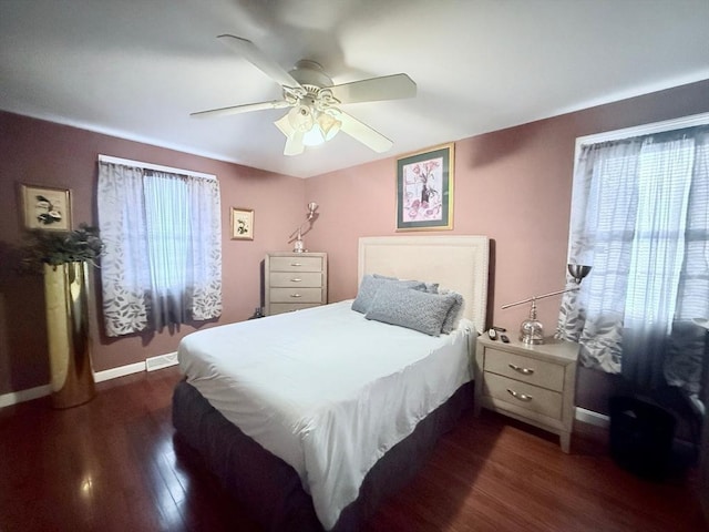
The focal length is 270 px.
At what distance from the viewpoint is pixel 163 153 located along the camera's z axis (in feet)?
9.03

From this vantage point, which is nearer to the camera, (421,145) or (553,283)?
(553,283)

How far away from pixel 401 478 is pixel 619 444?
1.31m

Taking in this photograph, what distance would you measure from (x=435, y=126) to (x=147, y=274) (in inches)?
119

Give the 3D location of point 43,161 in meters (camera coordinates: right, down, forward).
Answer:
(-2.53, -0.85, 2.20)

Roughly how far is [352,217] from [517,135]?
6.18ft

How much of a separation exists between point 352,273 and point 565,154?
2.37 meters

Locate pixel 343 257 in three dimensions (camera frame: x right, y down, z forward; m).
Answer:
(-0.14, -0.11, 3.57)

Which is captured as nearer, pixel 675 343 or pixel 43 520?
pixel 43 520

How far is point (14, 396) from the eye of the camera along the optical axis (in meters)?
2.15

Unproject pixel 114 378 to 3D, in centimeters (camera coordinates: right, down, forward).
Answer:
(-229, 107, 258)

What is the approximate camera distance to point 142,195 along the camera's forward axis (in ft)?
8.57

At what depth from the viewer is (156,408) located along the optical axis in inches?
83.9

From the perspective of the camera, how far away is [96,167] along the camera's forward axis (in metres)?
2.42

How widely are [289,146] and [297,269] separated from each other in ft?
5.51

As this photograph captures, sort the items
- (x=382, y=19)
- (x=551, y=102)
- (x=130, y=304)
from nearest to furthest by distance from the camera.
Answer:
(x=382, y=19) → (x=551, y=102) → (x=130, y=304)

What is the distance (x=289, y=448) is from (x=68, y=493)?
4.46 feet

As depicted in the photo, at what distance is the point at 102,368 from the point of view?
2.54 m

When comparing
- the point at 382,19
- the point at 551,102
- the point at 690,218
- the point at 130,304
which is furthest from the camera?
the point at 130,304

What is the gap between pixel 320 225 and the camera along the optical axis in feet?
12.6

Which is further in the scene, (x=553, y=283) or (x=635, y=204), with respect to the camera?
(x=553, y=283)

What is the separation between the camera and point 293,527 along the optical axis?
3.37ft

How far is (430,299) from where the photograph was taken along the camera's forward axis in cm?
203
